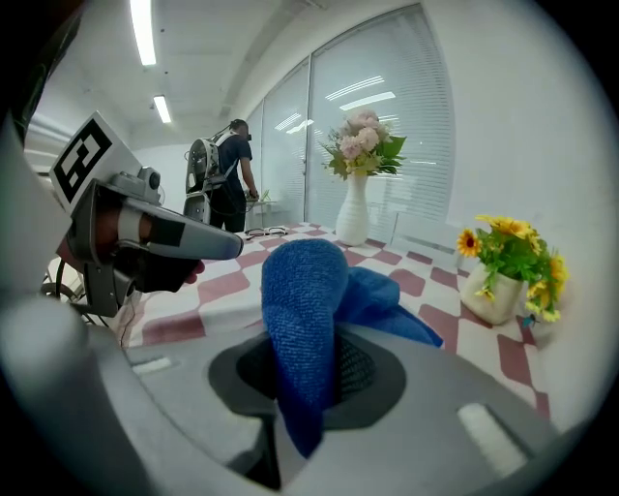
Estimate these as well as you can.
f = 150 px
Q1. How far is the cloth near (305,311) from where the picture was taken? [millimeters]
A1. 72mm

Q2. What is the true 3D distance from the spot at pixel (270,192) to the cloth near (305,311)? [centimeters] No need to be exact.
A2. 201cm

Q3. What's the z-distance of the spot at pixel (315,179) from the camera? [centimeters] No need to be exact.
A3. 118cm

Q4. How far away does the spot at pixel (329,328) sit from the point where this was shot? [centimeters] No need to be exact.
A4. 7cm

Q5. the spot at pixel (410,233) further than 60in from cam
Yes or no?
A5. no

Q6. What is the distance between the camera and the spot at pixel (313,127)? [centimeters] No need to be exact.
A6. 106cm

